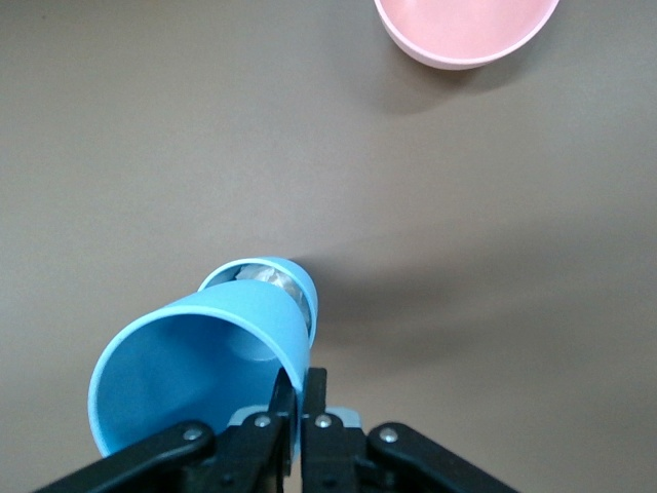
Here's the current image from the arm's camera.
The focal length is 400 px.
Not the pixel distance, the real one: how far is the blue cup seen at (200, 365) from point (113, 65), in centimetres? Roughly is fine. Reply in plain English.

Just about 29 cm.

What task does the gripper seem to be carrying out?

Pouring from or stacking cups

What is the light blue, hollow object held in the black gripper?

A cup

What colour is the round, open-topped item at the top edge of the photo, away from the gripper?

Pink

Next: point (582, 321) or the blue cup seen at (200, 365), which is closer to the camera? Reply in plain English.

That's the blue cup seen at (200, 365).

